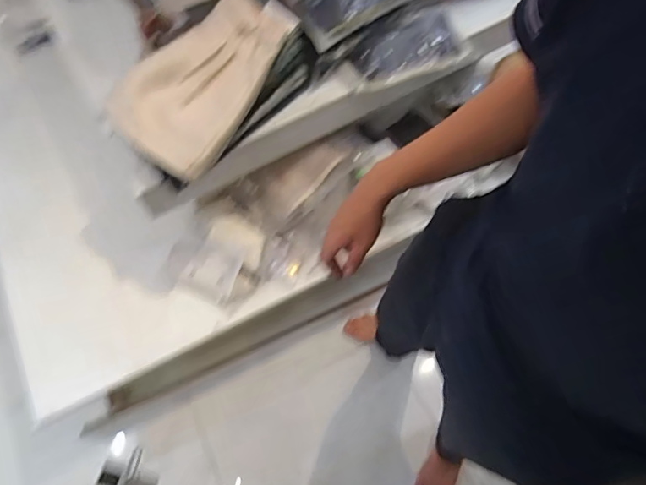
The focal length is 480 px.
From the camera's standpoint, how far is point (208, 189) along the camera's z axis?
3.794 feet

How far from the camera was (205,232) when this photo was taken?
133.1 centimetres

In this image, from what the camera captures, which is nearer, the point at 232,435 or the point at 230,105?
the point at 230,105

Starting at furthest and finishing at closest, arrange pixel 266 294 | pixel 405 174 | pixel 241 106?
pixel 266 294, pixel 241 106, pixel 405 174

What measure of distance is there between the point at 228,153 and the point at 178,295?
389mm

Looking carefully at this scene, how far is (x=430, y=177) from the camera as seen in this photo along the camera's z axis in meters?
0.576

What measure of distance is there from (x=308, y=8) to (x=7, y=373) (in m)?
1.313

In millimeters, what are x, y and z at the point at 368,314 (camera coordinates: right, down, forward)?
(140, 224, 1481)

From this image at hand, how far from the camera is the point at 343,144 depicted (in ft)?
4.125

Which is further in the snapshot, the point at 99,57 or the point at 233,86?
the point at 99,57

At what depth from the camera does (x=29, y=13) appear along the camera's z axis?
1.664 meters

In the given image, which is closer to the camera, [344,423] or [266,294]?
[266,294]

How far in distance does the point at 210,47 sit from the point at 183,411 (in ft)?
3.071

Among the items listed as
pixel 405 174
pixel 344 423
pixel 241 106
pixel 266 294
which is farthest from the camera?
pixel 344 423

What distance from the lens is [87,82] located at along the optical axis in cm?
130.4

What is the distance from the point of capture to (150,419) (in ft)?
4.281

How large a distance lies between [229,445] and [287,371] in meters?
0.253

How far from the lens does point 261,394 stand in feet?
4.558

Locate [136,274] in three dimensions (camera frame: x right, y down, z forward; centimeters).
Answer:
(-47.5, 8.2, 125.0)

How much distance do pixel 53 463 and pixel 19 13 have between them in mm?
1426

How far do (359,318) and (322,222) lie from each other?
1.221 ft

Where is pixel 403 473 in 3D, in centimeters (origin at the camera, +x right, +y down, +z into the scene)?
(21.8, 62.3, 127.5)

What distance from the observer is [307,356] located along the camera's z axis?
142.9cm
